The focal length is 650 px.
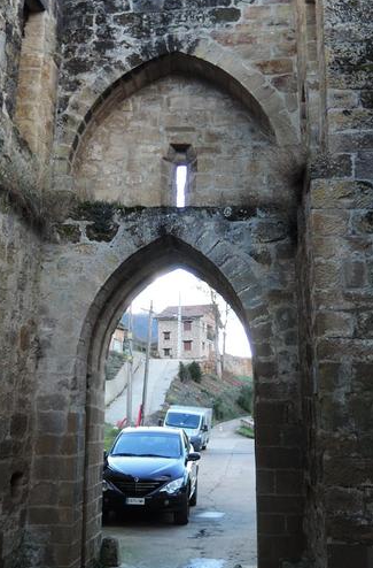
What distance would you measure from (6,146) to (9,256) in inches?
35.9

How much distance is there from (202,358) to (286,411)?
3798 cm

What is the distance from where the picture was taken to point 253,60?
253 inches

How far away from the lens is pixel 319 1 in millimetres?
4788

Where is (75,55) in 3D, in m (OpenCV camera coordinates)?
(-1.15, -2.36, 6.63)

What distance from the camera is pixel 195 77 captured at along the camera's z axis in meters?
6.77

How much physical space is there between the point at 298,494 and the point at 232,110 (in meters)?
3.76

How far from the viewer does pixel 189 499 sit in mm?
10555

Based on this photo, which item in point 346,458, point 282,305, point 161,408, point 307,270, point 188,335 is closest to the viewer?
point 346,458

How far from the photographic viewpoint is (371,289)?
4167 mm

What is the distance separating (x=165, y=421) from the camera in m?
20.0

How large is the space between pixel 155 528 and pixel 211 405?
22.6m

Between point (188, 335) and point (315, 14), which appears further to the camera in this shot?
point (188, 335)

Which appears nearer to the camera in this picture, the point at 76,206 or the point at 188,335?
the point at 76,206

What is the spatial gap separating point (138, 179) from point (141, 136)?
0.49 m

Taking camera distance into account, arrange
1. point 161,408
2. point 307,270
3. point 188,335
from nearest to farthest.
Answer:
1. point 307,270
2. point 161,408
3. point 188,335

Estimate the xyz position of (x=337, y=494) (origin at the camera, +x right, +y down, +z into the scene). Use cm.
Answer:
(91, 126, 394)

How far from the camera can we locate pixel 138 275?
6.63 metres

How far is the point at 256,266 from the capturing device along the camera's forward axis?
5.91 m

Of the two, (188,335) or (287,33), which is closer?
(287,33)

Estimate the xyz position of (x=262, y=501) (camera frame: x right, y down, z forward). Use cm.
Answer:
(63, 182, 549)

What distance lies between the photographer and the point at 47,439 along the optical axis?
5746mm

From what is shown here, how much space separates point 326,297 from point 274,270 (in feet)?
5.63
